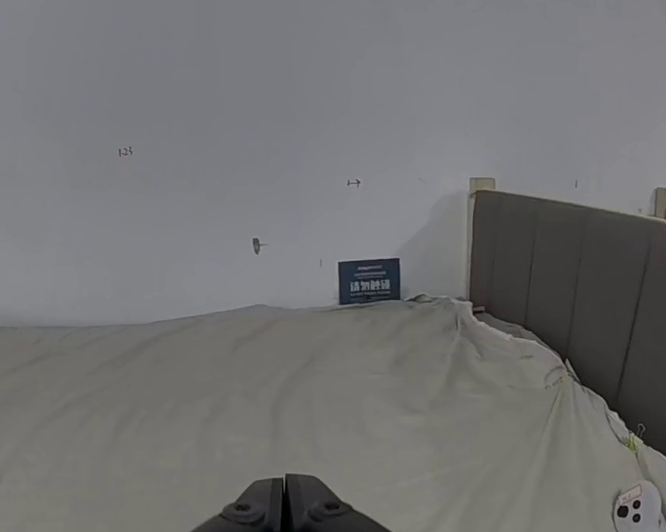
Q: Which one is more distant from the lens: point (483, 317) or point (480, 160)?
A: point (480, 160)
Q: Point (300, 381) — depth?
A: 30.0in
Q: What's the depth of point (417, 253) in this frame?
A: 49.6in
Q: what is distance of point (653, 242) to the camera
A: 20.6in
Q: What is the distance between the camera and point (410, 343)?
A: 35.2in
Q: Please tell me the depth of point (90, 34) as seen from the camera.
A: 38.9in
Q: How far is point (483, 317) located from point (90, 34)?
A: 49.9in
